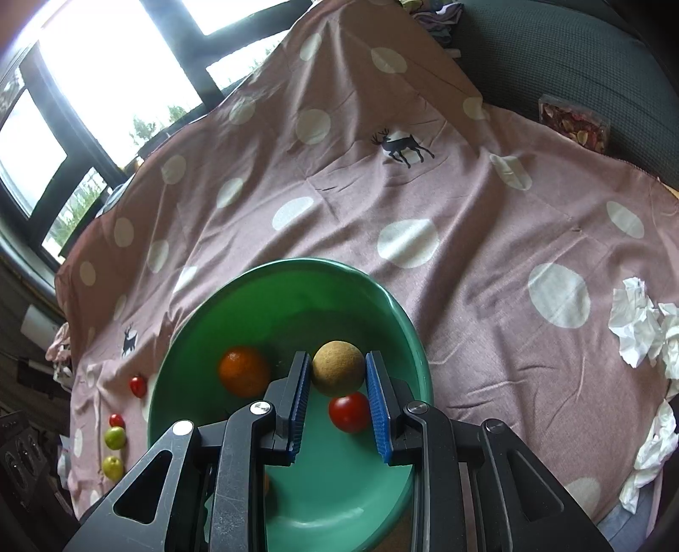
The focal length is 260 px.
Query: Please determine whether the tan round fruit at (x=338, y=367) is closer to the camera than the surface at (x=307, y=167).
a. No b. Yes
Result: b. Yes
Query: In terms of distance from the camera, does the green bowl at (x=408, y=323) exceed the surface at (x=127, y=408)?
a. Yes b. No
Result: b. No
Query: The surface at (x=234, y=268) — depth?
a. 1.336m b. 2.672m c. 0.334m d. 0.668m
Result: c. 0.334m
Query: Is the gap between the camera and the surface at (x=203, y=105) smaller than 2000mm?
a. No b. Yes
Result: b. Yes
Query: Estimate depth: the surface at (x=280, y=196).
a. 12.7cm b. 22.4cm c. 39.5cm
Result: c. 39.5cm
